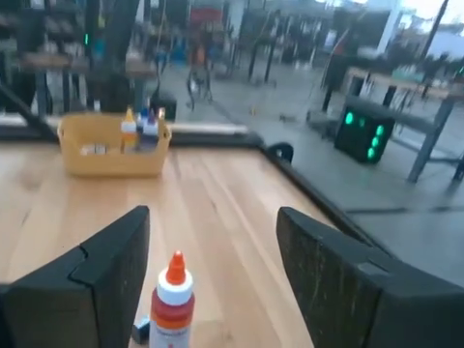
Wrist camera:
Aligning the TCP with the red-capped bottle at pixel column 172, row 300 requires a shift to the left.
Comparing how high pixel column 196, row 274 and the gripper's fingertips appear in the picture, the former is lower.
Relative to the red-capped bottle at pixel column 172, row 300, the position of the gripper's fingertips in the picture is higher.
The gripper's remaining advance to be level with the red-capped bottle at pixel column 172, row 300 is 9.0 centimeters.
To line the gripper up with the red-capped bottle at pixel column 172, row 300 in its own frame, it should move 2.2 centimeters left and 11.7 centimeters down.
